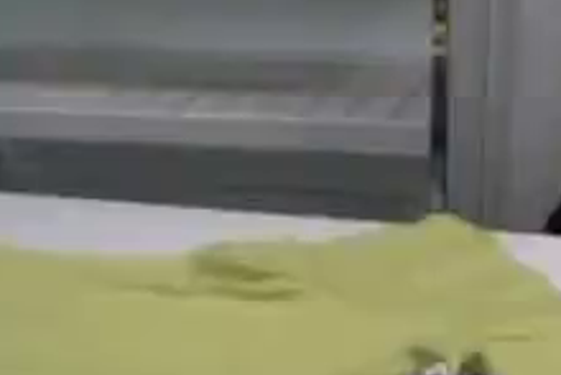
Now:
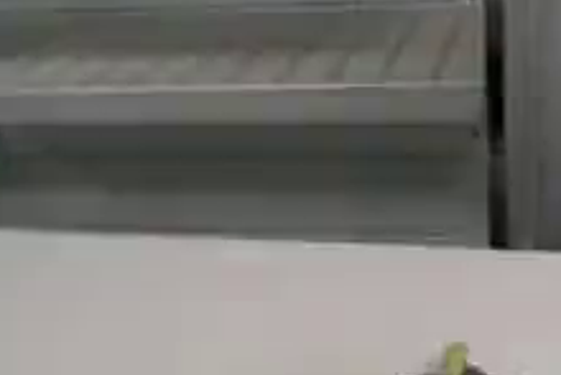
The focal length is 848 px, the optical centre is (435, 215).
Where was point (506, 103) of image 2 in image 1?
[449, 147]
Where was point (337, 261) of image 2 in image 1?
[276, 227]
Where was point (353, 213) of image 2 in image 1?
hidden
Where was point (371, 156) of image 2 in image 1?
[340, 195]
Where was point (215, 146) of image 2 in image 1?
[199, 178]
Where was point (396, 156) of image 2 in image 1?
[363, 196]
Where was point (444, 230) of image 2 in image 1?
hidden
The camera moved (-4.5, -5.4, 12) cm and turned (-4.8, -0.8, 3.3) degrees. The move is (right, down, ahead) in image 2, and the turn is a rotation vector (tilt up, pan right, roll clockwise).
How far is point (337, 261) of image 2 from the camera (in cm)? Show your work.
In image 1: (276, 227)
Lens distortion: small
With the camera's turn undone = (276, 227) rotated by (4.8, 0.8, -3.3) degrees = (287, 165)
Parallax in y = 165 - 261 = -96 px
Pixels from centre = 165 - 215 = -50 px
Depth = (focal length * move down - pixels from centre * move ahead) / parallax = (848 * (-5.4) - (-50) * 12) / (-96) = (-4579.2 - (-600)) / (-96) = -3979.2 / (-96) = 41.4 cm
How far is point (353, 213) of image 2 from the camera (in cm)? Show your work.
In image 1: hidden, so can't triangulate
Estimated depth ~ 133.1 cm
